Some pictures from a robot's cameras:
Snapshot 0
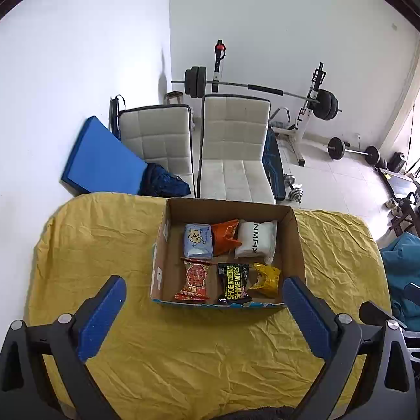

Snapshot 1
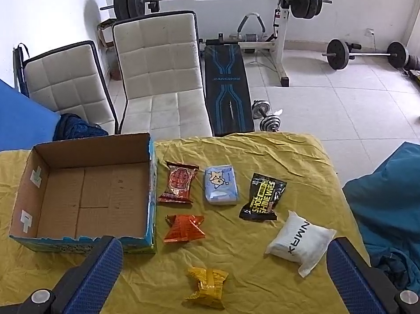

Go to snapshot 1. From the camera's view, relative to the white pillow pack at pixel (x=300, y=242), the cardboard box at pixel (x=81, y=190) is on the left.
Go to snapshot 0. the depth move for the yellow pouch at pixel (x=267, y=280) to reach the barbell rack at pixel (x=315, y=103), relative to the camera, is farther
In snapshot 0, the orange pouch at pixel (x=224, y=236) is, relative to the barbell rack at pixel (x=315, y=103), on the left.
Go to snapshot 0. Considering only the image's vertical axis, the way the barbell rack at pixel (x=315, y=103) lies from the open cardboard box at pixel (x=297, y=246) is up.
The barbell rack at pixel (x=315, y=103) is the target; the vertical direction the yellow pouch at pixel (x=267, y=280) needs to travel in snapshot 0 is up.
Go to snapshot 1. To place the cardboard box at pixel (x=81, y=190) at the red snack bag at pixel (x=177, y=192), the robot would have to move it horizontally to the right in the image.
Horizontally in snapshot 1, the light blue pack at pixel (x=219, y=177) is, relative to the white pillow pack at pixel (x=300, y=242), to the left.
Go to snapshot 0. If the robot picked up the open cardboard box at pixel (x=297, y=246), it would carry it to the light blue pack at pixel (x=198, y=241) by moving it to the left in the frame.
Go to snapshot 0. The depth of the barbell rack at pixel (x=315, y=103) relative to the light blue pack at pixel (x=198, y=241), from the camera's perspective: farther.
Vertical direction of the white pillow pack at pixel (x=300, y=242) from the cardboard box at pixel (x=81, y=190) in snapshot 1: down
